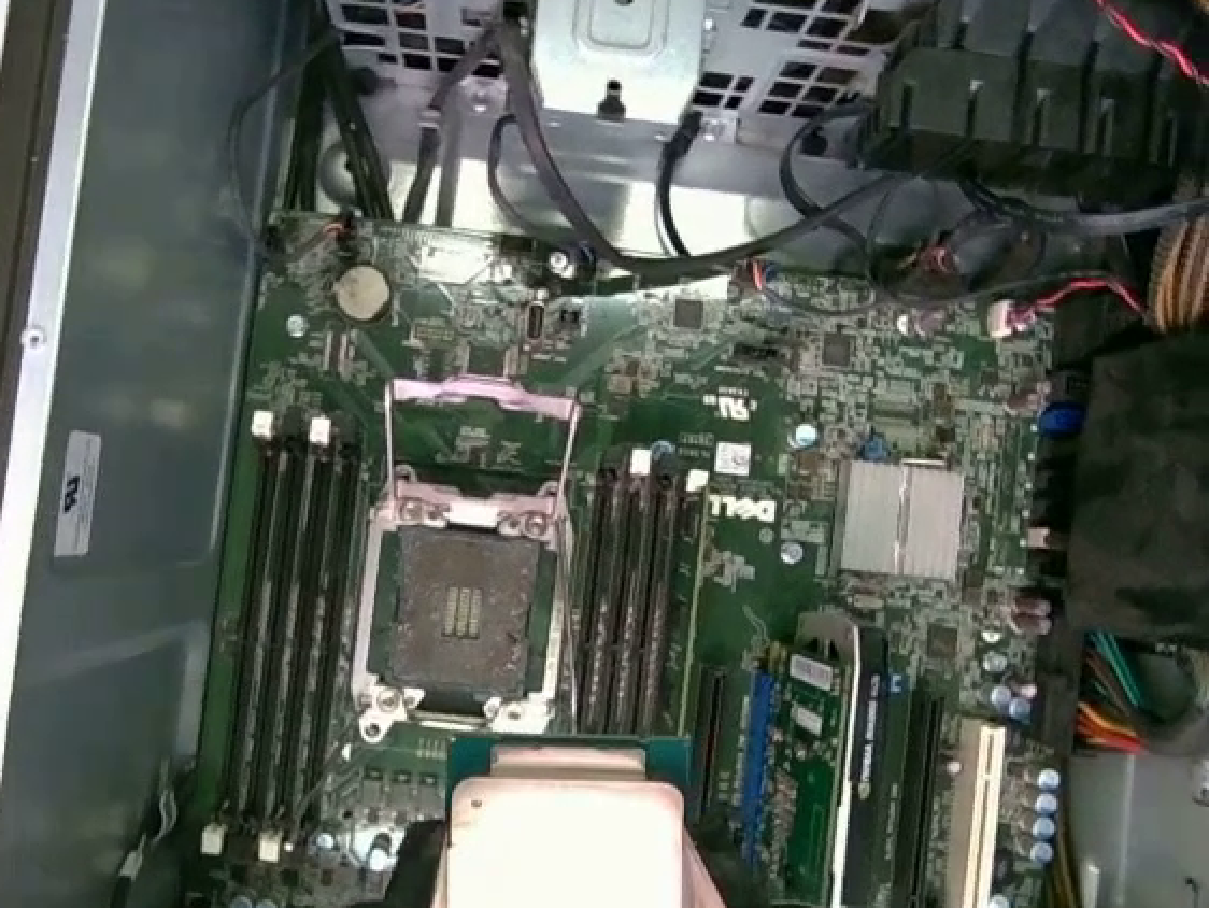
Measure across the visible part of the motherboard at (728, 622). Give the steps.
Actual size ≈ 30.8 cm
Opposite edges: (224, 564), (1030, 658)
Apparent size = √((1030 - 224)² + (658 - 564)²) = 811 px
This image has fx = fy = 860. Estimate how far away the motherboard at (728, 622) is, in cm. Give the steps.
Depth = focal length × actual size / apparent size = 860 × 30.8 / 811 = 32.7 cm
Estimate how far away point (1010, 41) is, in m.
0.254
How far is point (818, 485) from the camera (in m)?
0.325
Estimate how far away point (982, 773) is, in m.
0.308
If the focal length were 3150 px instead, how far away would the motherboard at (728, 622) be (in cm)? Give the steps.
Depth = focal length × actual size / apparent size = 3150 × 30.8 / 811 = 119.6 cm
